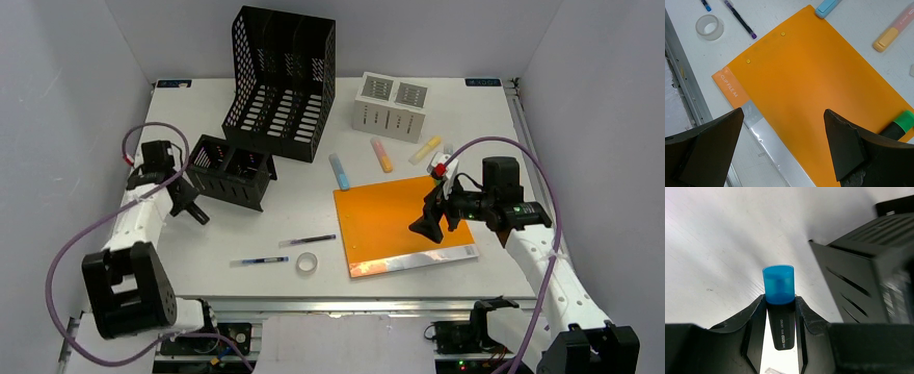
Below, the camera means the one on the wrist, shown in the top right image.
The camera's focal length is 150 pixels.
Q: Give me the depth of the green-capped marker at <902, 122>. Answer in m. Number only.
A: 0.25
Q: Give me the depth of the clip file at <820, 78>. Answer in m. Number only.
A: 0.28
Q: gripper has to go left to reach the clip file at <820, 78>?
A: No.
